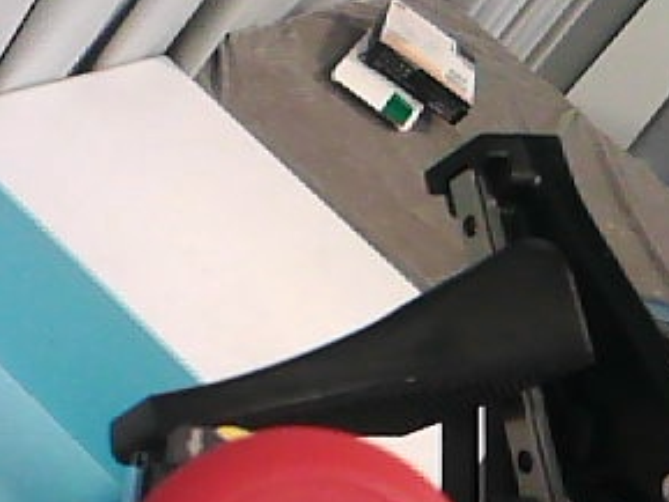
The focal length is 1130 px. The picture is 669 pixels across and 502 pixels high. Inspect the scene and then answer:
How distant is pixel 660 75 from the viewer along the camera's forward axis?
2.47 metres

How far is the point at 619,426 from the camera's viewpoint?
204mm

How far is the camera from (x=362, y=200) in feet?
3.88

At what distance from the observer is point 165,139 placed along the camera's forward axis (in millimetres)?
1035

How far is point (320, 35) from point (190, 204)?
515mm

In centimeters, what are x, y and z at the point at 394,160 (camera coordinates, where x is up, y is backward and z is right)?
(10.2, -129.0, 6.8)

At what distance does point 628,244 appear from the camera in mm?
1485

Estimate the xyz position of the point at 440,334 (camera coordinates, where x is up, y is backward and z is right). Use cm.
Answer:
(-1.5, -19.8, 1.9)

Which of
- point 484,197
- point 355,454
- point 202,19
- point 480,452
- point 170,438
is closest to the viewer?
point 355,454

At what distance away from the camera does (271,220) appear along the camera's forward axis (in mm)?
1041

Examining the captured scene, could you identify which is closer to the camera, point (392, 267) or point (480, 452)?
point (480, 452)

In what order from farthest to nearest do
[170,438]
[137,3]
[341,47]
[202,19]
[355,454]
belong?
[341,47] → [202,19] → [137,3] → [170,438] → [355,454]

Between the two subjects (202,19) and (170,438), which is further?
(202,19)

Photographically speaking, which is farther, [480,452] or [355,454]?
[480,452]

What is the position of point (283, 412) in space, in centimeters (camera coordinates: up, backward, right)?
(-2.7, -18.9, -0.9)

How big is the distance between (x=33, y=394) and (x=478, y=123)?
3.002 feet

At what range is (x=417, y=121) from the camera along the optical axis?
1402mm

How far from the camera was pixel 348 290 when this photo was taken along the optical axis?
103.0 centimetres

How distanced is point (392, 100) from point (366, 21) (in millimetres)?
221

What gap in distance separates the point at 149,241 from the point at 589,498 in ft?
2.40

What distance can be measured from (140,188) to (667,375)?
0.79 meters

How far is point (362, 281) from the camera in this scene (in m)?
1.05

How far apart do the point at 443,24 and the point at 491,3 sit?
0.703ft
